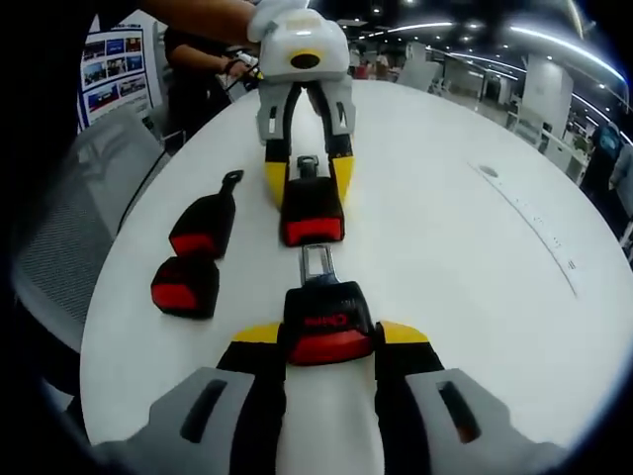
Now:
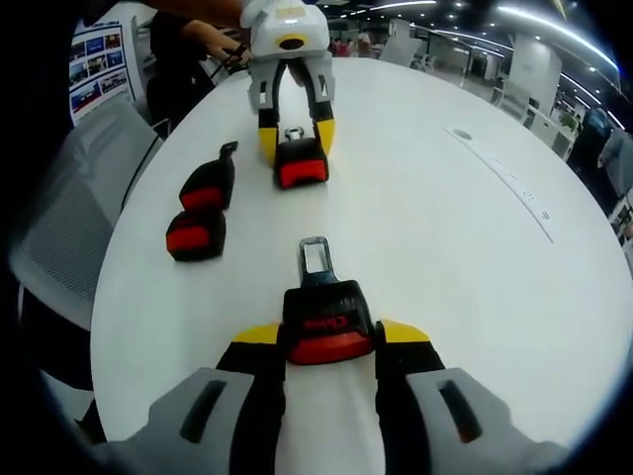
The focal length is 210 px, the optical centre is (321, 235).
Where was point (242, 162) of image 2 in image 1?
[247, 196]
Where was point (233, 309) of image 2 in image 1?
hidden
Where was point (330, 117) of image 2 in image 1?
[349, 153]
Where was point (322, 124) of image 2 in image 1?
[339, 161]
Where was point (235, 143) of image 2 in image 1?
[241, 173]
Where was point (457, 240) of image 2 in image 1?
[485, 307]
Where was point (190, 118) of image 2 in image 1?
[200, 136]
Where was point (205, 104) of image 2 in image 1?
[217, 122]
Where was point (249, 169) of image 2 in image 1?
[254, 205]
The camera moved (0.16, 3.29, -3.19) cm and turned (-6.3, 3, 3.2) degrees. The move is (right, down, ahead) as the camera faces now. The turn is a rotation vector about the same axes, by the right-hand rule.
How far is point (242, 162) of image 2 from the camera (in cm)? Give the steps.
Same point in image 1: (247, 196)
Lens distortion: too large to triangulate
Depth ≈ 26.0 cm
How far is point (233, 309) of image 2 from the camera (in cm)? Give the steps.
Same point in image 1: hidden, so can't triangulate
Depth ≈ 14.0 cm
